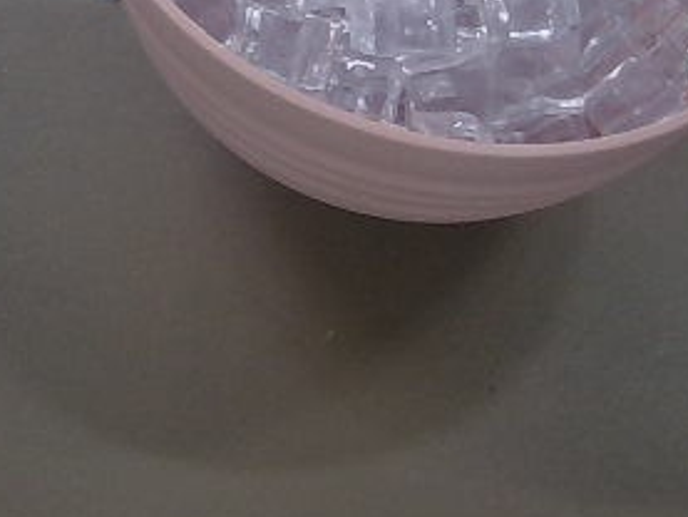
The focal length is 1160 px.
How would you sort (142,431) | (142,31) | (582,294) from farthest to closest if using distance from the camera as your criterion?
(582,294), (142,431), (142,31)

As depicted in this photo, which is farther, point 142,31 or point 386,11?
point 386,11

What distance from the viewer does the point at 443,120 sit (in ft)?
1.015

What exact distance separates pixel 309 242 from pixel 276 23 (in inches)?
2.96

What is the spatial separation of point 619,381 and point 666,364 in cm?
1.7

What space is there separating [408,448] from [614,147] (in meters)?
0.107

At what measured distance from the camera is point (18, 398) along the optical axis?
0.315m

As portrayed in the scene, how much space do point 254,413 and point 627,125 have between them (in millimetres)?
131

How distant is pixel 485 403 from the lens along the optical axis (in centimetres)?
34.2

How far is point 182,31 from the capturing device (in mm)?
268

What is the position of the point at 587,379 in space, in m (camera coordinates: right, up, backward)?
(0.072, -0.035, -0.353)

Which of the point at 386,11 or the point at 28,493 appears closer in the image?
the point at 28,493

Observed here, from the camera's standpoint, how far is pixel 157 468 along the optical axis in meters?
0.314

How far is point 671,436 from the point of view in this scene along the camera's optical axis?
1.146 feet

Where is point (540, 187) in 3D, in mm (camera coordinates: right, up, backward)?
(48, 18, -291)

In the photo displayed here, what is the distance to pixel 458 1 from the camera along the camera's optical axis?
33.5 centimetres

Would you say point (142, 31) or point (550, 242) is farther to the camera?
point (550, 242)

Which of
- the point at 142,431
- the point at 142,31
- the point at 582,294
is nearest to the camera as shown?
the point at 142,31

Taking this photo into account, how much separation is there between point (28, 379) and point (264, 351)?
6.8 cm

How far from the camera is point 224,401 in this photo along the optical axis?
32.7 centimetres

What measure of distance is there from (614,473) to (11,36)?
23.2 centimetres

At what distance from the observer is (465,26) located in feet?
1.091

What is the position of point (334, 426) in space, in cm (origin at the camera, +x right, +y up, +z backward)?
(-0.3, -4.7, -33.0)
